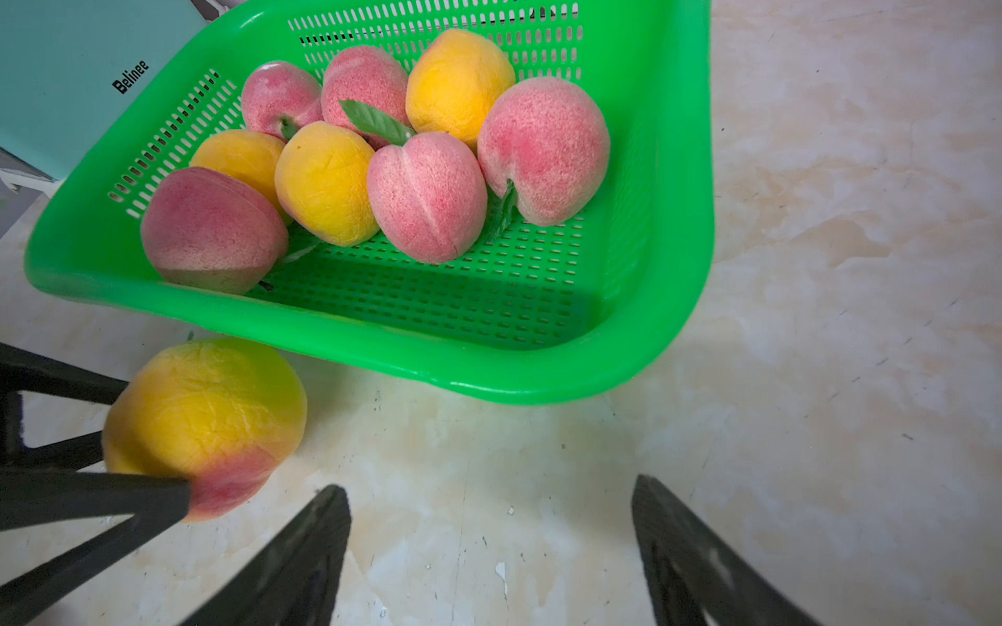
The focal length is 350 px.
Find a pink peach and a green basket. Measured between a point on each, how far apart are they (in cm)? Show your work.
Pink peach: at (544, 133), depth ≈ 19.4 cm
Green basket: at (534, 322), depth ≈ 22.0 cm
Offset in the image plane ≈ 9.8 cm
Depth offset = 22.0 − 19.4 = 2.6 cm
Distance = √(offset in the image plane² + depth offset²) = √(9.8² + 2.6²) = 10.1 cm
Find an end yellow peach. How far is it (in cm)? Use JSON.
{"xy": [206, 418], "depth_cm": 15.1}
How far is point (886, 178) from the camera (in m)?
0.21
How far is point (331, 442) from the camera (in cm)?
22.1
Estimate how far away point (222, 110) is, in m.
0.29
